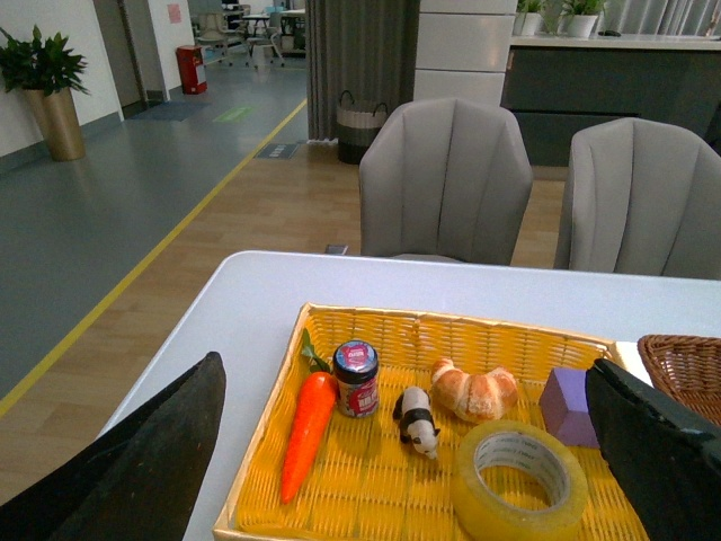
- Say which is more distant from the camera: pixel column 568, row 348 or pixel column 435, row 493.
- Pixel column 568, row 348.
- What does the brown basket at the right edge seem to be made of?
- It seems to be made of woven wicker or a similar material.
- What's the depth to the tape @ column 521, row 478? Don't use digits.
- Forty-four centimetres.
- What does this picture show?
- A yellow woven tray holding a toy carrot, a small jar, a toy panda, a croissant, a purple block and a roll of tape sits on a white table in an office-like room.
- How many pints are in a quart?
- Two pints
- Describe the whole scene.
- A white table in the foreground holds a yellow tray of assorted small items, with dark gripper fingers showing at the lower left and right. Two grey padded chairs stand behind the table, near a counter with potted plants. On the left, a yellow line runs along the floor toward a work area with chairs and desks.
